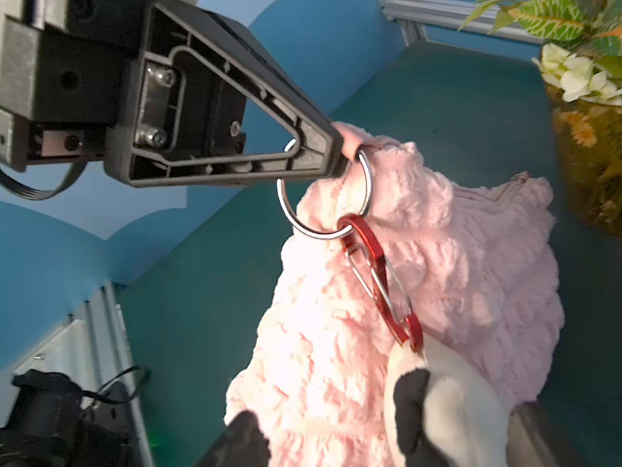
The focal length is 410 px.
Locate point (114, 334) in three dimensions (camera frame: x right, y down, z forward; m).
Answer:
(-0.295, 0.142, 0.699)

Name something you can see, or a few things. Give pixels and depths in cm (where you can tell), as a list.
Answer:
- red carabiner [381,283]: 15.1 cm
- decoration [454,441]
- silver ring [323,195]

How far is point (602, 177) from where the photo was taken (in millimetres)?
347

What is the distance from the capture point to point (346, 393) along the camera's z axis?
0.165 meters

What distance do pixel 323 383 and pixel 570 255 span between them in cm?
35.9

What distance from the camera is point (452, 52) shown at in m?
0.742

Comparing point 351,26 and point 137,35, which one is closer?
point 137,35

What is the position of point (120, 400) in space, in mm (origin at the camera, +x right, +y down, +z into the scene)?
(-237, 197, 584)

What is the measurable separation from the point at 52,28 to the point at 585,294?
437 millimetres

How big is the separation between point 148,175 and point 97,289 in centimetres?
71.6

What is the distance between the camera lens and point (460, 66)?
699mm

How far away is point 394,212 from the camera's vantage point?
151mm

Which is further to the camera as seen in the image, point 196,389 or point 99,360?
point 99,360

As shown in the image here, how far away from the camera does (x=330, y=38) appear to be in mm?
765

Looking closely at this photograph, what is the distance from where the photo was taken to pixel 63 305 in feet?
2.635

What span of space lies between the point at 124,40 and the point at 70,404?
0.433 metres

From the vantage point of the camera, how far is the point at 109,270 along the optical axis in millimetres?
806

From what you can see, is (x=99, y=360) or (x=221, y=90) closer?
(x=221, y=90)
